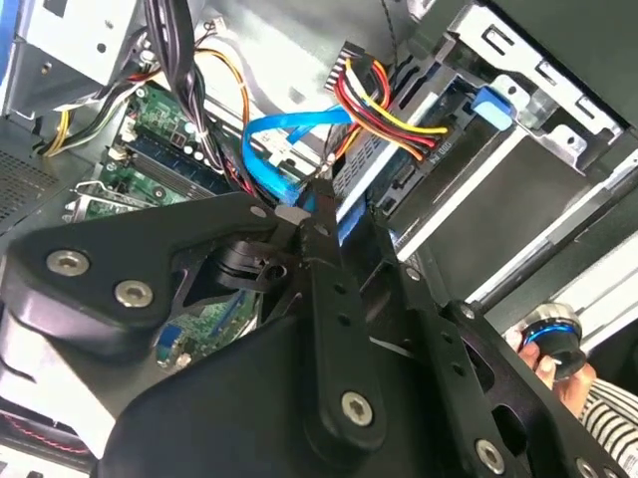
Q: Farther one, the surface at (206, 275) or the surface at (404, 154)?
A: the surface at (404, 154)
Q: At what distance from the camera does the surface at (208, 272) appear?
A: 0.103 m
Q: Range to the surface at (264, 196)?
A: 0.270 m
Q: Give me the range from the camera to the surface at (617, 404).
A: 0.621 m
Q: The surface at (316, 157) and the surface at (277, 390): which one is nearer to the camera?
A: the surface at (277, 390)
